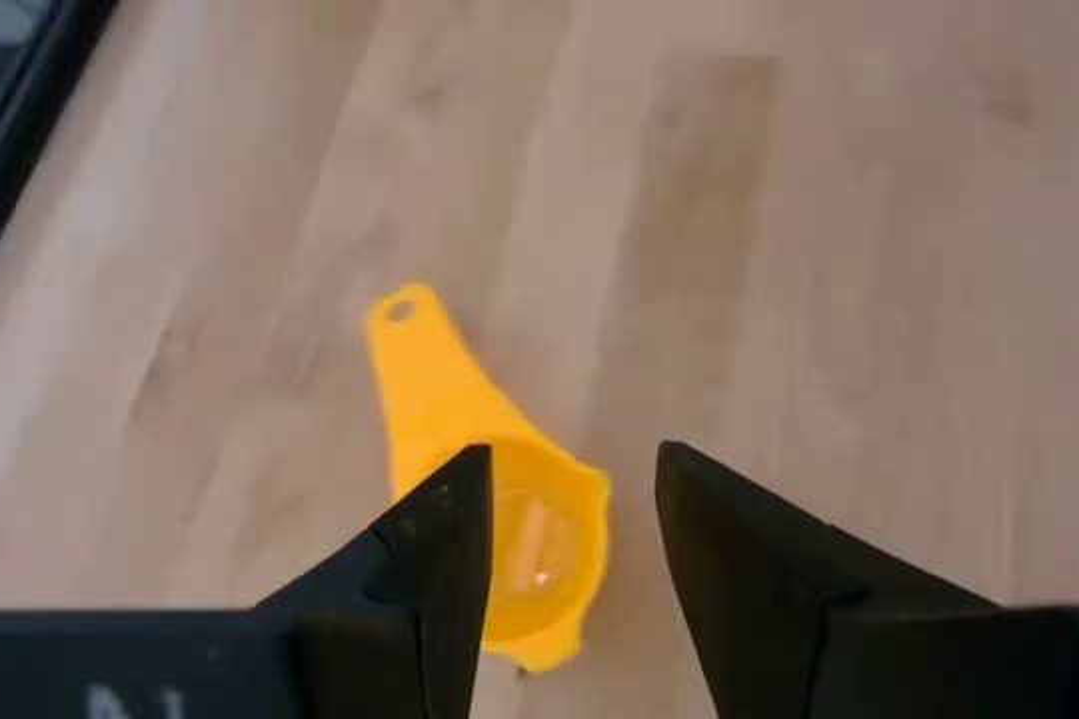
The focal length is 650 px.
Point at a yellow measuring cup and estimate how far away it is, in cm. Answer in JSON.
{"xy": [446, 410], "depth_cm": 21.0}
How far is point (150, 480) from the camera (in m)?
0.258
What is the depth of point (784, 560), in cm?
6.5
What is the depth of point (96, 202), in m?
0.308
